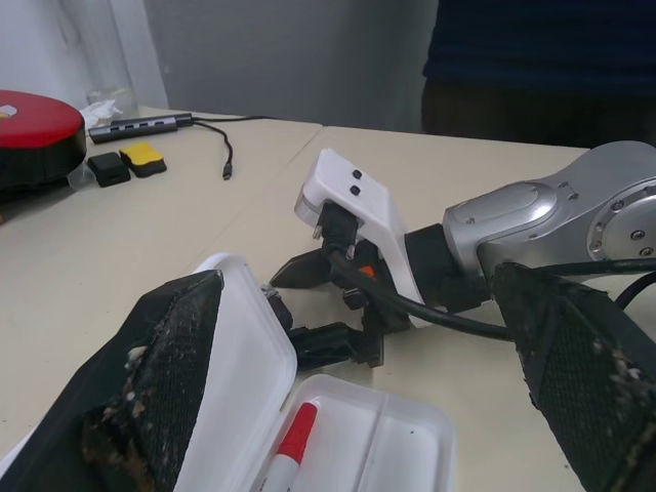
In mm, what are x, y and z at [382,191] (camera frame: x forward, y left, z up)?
(232, -31, 32)

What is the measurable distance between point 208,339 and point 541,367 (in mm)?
71

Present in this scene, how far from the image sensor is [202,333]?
0.087m

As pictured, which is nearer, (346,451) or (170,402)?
(170,402)

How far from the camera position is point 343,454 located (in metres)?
0.213

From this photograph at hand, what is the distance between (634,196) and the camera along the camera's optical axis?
0.182m

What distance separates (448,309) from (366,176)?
9.0 cm

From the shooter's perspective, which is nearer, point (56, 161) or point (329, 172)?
point (329, 172)

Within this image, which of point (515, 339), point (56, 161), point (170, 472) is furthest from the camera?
point (56, 161)

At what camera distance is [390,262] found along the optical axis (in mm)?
221

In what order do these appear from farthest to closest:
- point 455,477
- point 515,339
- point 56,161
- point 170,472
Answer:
point 56,161 → point 455,477 → point 515,339 → point 170,472

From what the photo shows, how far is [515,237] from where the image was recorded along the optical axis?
207mm

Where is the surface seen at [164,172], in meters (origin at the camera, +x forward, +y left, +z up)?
(0.494, 0.200, 0.092)

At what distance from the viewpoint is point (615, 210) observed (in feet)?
0.614

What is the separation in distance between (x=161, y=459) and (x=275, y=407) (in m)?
0.168

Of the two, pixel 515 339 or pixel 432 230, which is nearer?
pixel 515 339

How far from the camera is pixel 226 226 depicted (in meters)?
0.394

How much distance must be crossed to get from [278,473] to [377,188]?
15.7 centimetres

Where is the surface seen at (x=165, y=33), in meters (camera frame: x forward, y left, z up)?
(0.840, 0.340, 0.450)

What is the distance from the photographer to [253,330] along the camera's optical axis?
21.4 cm

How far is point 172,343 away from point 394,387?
0.197 meters

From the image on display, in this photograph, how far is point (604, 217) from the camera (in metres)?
0.190
